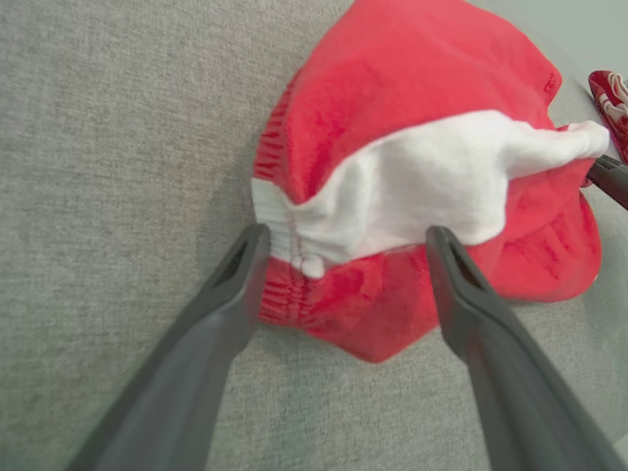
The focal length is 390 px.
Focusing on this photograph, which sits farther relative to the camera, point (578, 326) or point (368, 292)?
point (578, 326)

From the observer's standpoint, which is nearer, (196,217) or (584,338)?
(196,217)

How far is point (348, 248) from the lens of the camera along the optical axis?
107mm

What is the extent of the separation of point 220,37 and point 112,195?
0.08 meters

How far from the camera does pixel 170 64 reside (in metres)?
0.13

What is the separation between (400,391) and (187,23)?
0.520ft

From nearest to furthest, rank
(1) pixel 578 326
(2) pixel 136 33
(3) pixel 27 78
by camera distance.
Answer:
(3) pixel 27 78 < (2) pixel 136 33 < (1) pixel 578 326

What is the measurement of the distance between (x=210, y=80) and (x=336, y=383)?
115 mm

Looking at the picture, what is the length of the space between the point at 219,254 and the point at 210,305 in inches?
1.77

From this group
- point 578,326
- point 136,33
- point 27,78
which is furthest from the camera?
point 578,326

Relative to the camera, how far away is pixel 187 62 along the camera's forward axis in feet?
0.44

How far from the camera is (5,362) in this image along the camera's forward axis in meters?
0.09

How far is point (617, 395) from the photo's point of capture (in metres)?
0.24

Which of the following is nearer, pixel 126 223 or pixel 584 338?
pixel 126 223

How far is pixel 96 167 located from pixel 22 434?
6.7 cm

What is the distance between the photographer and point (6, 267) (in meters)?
0.09

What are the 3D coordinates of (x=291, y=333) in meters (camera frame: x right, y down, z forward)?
(-0.007, 0.031, 0.128)

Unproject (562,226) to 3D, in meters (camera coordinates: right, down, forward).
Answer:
(0.128, -0.005, 0.193)

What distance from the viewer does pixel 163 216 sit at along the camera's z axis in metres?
0.12

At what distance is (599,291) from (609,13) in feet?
3.04

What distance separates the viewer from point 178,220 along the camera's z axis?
117mm

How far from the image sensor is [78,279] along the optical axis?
0.10m

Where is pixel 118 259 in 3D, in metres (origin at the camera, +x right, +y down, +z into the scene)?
(-0.052, 0.006, 0.106)
